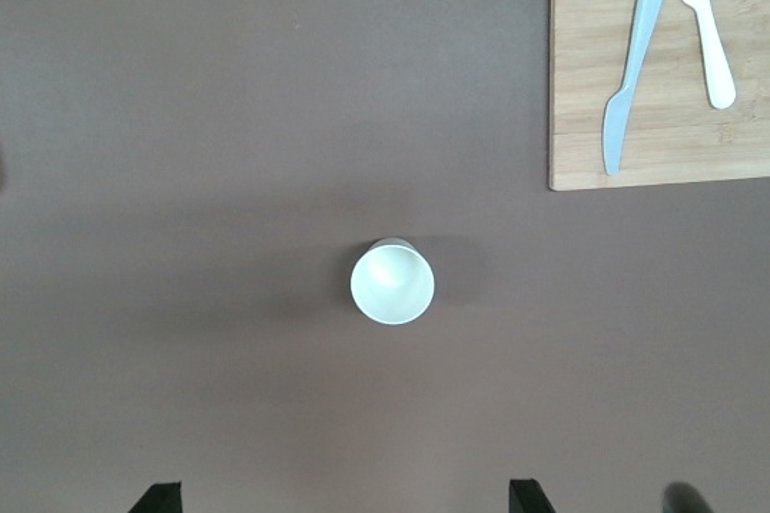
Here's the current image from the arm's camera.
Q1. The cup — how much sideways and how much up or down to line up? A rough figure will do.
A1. Right 22 millimeters; up 21 millimeters.

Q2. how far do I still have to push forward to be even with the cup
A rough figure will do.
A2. Roughly 409 millimeters.

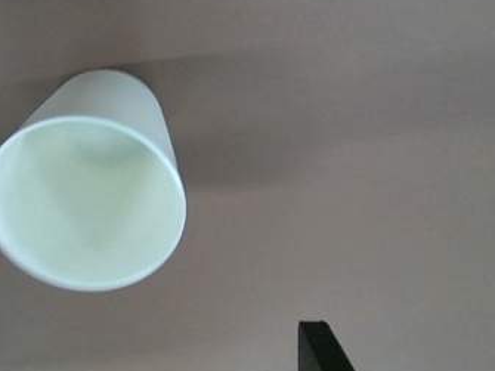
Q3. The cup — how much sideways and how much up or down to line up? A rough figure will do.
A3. Left 19 millimeters; up 7 millimeters.

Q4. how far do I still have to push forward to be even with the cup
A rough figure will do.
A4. Roughly 90 millimeters.

